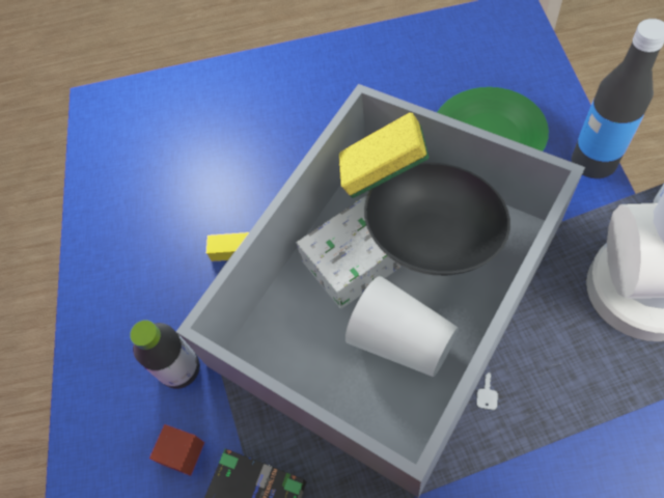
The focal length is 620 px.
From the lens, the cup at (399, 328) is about 0.690 m away.
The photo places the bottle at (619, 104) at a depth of 0.731 m.
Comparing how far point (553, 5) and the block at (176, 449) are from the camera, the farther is point (553, 5).
